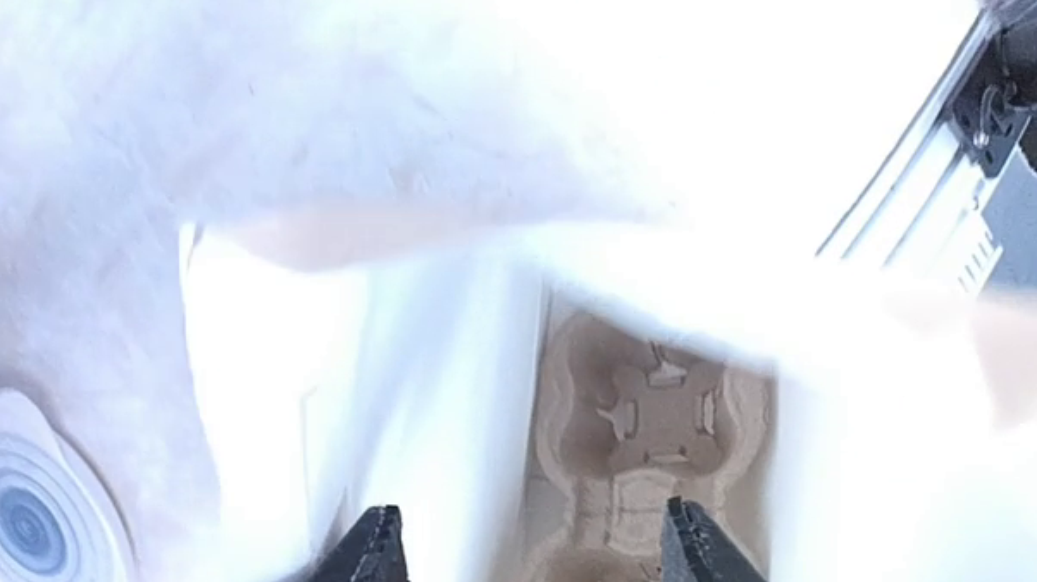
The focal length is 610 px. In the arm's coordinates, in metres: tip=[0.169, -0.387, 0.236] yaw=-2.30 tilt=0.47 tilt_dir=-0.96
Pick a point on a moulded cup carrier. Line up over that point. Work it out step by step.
Moulded cup carrier: pixel (636, 446)
Spot straight below the gripper: (481, 333)
Error right in the picture ≈ 0.085 m
Error up in the picture ≈ -0.070 m
Picture right, in the arm's axes = (cos(yaw), sin(yaw)) = (cos(-2.30), sin(-2.30)) = (-0.666, -0.746)
Picture up, in the arm's axes = (-sin(yaw), cos(yaw)) = (0.746, -0.666)
Move = error right · picture right + error up · picture up = 0.085 · (-0.666, -0.746) + (-0.070) · (0.746, -0.666) = (-0.109, -0.017) m
Goal = tip + move = (0.169, -0.387) + (-0.109, -0.017) = (0.060, -0.404) m
Distance to move = √((-0.109)² + (-0.017)²) = 0.110 m
Lined up already (within 0.02 m)? 0.110 ≥ 0.02, so no
